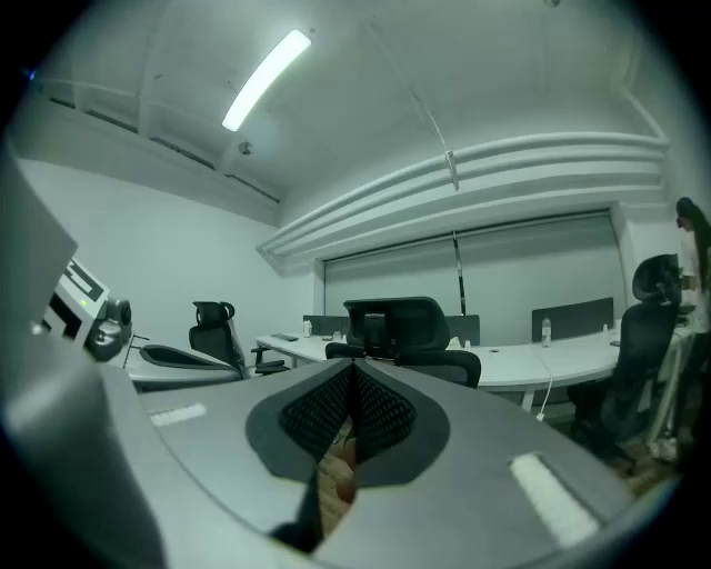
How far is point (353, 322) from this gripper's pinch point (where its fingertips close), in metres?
0.465

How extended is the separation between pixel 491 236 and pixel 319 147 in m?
2.235

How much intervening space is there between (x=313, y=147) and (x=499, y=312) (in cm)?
275.2

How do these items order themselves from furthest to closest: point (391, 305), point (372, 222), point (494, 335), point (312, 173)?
point (312, 173) → point (372, 222) → point (494, 335) → point (391, 305)

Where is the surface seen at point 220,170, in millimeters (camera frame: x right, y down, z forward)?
(-2059, -1672, 1853)

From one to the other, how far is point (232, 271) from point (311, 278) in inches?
42.80

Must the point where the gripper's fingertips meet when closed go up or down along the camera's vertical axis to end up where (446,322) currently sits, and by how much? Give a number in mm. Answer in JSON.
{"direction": "down", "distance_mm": 63}

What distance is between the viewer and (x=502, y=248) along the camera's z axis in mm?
1172

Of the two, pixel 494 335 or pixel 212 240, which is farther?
pixel 212 240

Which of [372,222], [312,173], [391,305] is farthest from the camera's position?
[312,173]

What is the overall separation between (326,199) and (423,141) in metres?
1.375

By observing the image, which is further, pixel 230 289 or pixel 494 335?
pixel 230 289

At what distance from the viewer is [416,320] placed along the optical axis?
44.3 cm

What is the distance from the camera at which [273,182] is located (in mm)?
2413

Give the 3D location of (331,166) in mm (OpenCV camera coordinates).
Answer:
(-359, -1663, 2147)

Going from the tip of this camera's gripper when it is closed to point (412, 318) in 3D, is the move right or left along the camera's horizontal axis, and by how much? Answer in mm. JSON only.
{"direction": "right", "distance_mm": 162}

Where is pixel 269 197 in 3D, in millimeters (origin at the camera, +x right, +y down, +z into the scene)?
(-1483, -1425, 2508)

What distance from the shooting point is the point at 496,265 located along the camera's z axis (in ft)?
3.933

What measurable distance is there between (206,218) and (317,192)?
1567 millimetres

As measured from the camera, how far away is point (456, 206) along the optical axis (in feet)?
4.140

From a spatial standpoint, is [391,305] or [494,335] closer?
[391,305]

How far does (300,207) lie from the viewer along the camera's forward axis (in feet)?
7.942

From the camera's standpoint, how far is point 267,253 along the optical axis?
2.408 meters

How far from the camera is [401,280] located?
1693 mm

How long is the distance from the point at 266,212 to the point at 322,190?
3.610ft

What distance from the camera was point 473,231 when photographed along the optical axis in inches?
51.46

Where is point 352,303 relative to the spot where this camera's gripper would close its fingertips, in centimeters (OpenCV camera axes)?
(-0.4, 1.7, 39.3)
